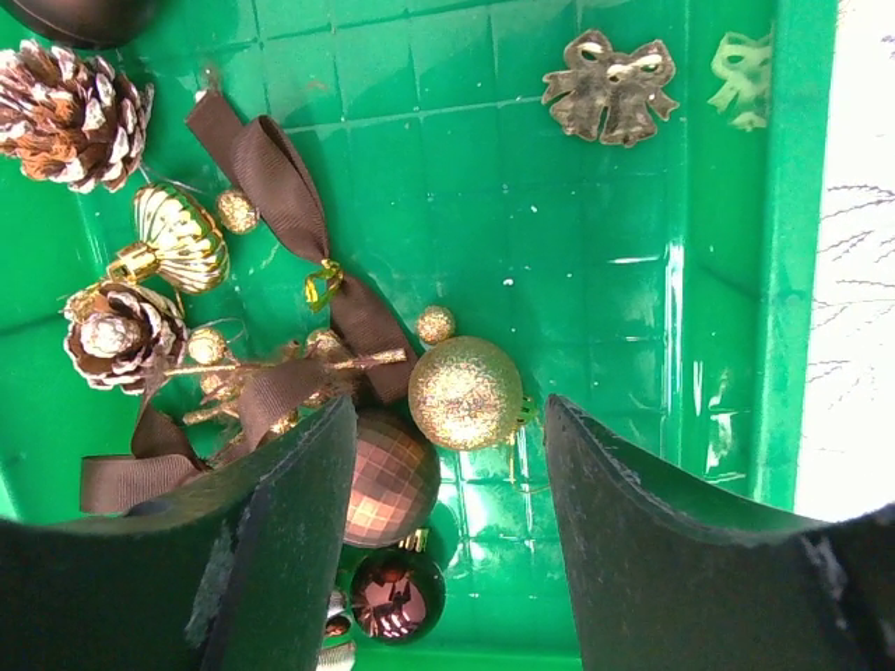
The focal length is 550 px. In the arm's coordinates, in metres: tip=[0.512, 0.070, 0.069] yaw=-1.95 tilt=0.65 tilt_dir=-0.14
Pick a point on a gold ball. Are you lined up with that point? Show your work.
Gold ball: pixel (464, 394)
Where the gripper would land, going straight down: (461, 383)
Error right in the image ≈ 0.000 m
Error up in the image ≈ -0.003 m
Image right, in the arm's axes = (cos(yaw), sin(yaw)) = (cos(-1.95), sin(-1.95)) = (-0.370, -0.929)
Image up, in the arm's axes = (-sin(yaw), cos(yaw)) = (0.929, -0.370)
Move = error right × image right + error up × image up = 0.000 × (-0.370, -0.929) + (-0.003) × (0.929, -0.370) = (-0.003, 0.001) m
Target = tip + move = (0.512, 0.070) + (-0.003, 0.001) = (0.509, 0.071) m
Distance to move = √((-0.003)² + 0.001²) = 0.003 m
Lined up (within 0.02 m)? 0.003 < 0.02, so yes
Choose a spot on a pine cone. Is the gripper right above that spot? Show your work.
Pine cone: pixel (73, 115)
Where the gripper would land, going straight down: (461, 383)
Error right in the image ≈ -0.117 m
Error up in the image ≈ 0.083 m
Image right, in the arm's axes = (cos(yaw), sin(yaw)) = (cos(-1.95), sin(-1.95)) = (-0.370, -0.929)
Image up, in the arm's axes = (-sin(yaw), cos(yaw)) = (0.929, -0.370)
Move = error right × image right + error up × image up = -0.117 × (-0.370, -0.929) + 0.083 × (0.929, -0.370) = (0.120, 0.078) m
Target = tip + move = (0.512, 0.070) + (0.120, 0.078) = (0.632, 0.148) m
Distance to move = √(0.120² + 0.078²) = 0.143 m
Lined up (within 0.02 m)? 0.143 ≥ 0.02, so no
